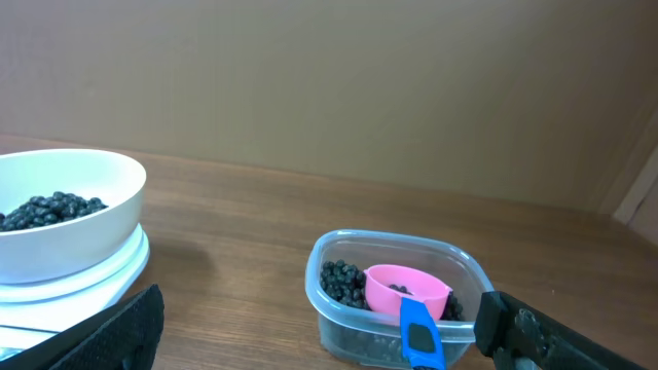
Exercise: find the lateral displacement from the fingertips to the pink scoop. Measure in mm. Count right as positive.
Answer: +87
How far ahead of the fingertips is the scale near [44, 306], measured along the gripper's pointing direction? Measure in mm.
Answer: 131
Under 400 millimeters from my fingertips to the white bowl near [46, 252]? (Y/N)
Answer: Y
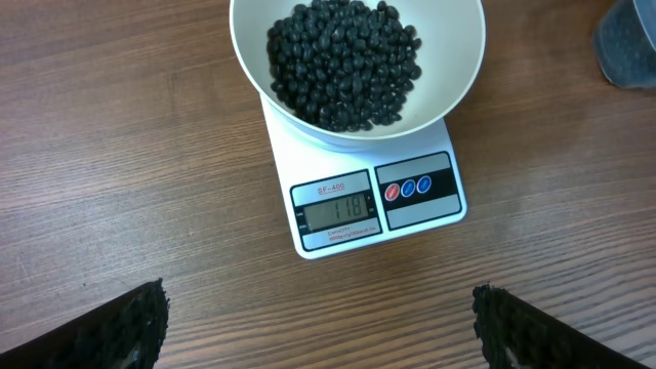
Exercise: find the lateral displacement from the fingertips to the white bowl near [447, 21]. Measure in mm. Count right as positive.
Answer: +90
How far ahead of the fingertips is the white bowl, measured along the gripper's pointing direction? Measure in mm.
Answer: 212
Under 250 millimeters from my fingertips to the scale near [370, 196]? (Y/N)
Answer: Y
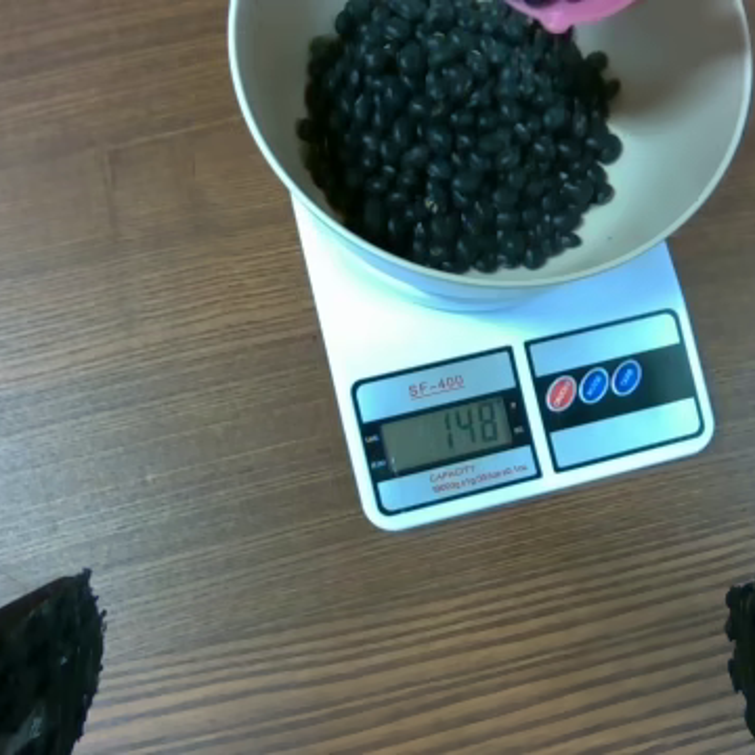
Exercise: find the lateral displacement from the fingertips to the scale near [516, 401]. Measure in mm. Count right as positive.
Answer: +34
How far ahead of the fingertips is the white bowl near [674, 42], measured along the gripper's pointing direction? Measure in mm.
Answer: 211
